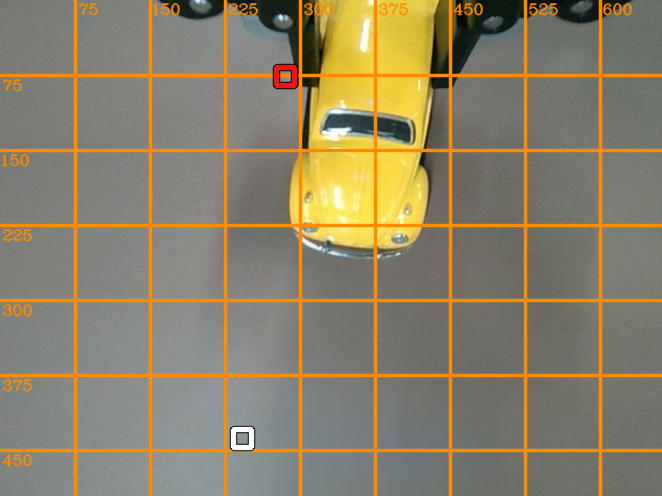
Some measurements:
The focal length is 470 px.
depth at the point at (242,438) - 0.169 m
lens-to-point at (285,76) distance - 0.171 m
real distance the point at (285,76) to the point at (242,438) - 0.131 m
